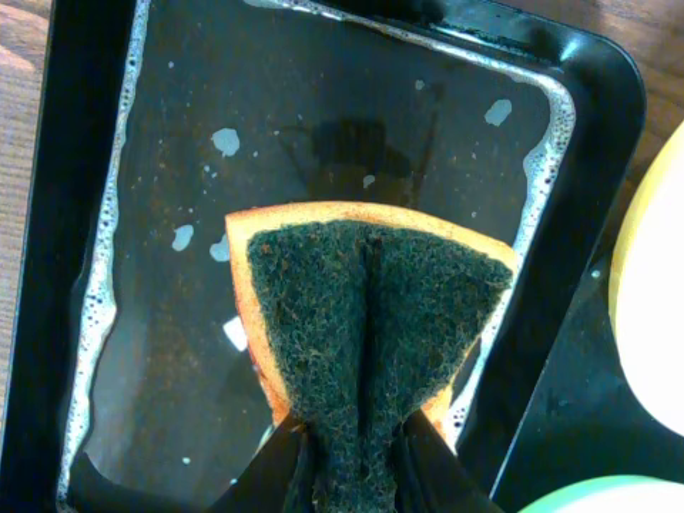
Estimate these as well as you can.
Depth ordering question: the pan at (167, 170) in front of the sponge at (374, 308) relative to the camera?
No.

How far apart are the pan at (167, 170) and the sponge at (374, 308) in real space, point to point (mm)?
Roughly 130 mm.

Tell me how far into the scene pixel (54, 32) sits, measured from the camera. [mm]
Pixel (54, 32) sits about 139 mm away.

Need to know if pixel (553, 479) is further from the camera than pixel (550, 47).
Yes.

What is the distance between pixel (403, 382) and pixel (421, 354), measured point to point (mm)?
That's roughly 6 mm.

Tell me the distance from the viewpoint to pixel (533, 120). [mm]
Roughly 179 mm.

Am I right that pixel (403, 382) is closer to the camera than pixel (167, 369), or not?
Yes.

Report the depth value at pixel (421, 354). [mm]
86 mm from the camera.

